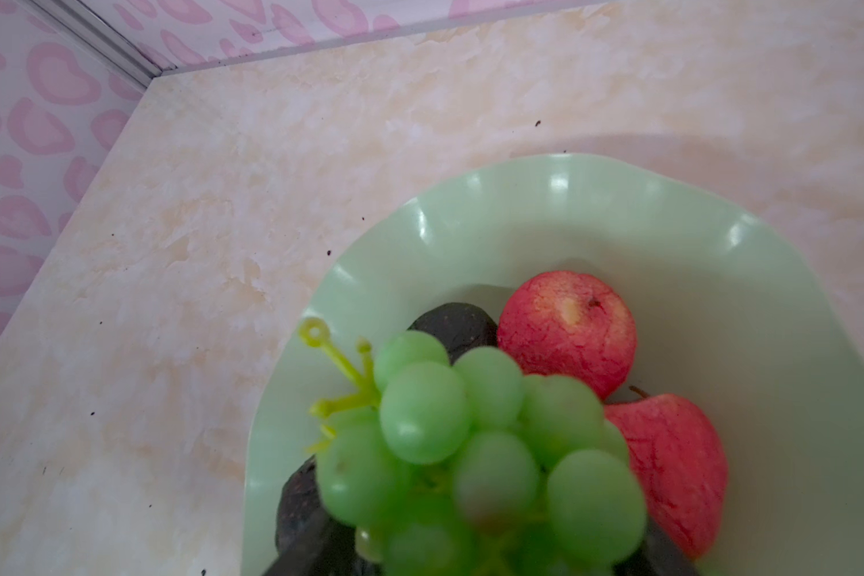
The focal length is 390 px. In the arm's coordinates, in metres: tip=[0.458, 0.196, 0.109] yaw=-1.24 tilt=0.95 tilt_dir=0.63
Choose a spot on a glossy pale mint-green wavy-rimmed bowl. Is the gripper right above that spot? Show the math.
Glossy pale mint-green wavy-rimmed bowl: at (834, 547)
Spot straight below the gripper: (555, 489)
Offset right in the image ≈ 0.084 m
Offset up in the image ≈ -0.011 m
Image right, in the arm's axes = (cos(yaw), sin(yaw)) = (cos(-1.24), sin(-1.24)) = (0.325, -0.946)
Image up, in the arm's axes = (-sin(yaw), cos(yaw)) = (0.946, 0.325)
Move = offset right × image right + offset up × image up = 0.084 × (0.325, -0.946) + (-0.011) × (0.946, 0.325) = (0.017, -0.083) m
Target = tip + move = (0.458, 0.196) + (0.017, -0.083) = (0.475, 0.113) m
Length of the move = √(0.017² + (-0.083)²) = 0.085 m
Lined up (within 0.02 m)? 0.085 ≥ 0.02, so no
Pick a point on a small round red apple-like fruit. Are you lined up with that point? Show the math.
Small round red apple-like fruit: at (566, 322)
Spot straight below the gripper: (555, 489)
Offset right in the image ≈ 0.020 m
Offset up in the image ≈ 0.058 m
Image right, in the arm's axes = (cos(yaw), sin(yaw)) = (cos(-1.24), sin(-1.24)) = (0.325, -0.946)
Image up, in the arm's axes = (-sin(yaw), cos(yaw)) = (0.946, 0.325)
Move = offset right × image right + offset up × image up = 0.020 × (0.325, -0.946) + 0.058 × (0.946, 0.325) = (0.061, 0.000) m
Target = tip + move = (0.458, 0.196) + (0.061, 0.000) = (0.519, 0.196) m
Length of the move = √(0.061² + 0.000²) = 0.061 m
Lined up (within 0.02 m)? 0.061 ≥ 0.02, so no
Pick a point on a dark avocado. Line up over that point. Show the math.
Dark avocado: at (454, 322)
Spot straight below the gripper: (555, 489)
Offset right in the image ≈ -0.029 m
Offset up in the image ≈ 0.065 m
Image right, in the arm's axes = (cos(yaw), sin(yaw)) = (cos(-1.24), sin(-1.24)) = (0.325, -0.946)
Image up, in the arm's axes = (-sin(yaw), cos(yaw)) = (0.946, 0.325)
Move = offset right × image right + offset up × image up = -0.029 × (0.325, -0.946) + 0.065 × (0.946, 0.325) = (0.052, 0.049) m
Target = tip + move = (0.458, 0.196) + (0.052, 0.049) = (0.510, 0.245) m
Length of the move = √(0.052² + 0.049²) = 0.071 m
Lined up before moving (within 0.02 m)? 0.071 ≥ 0.02, so no
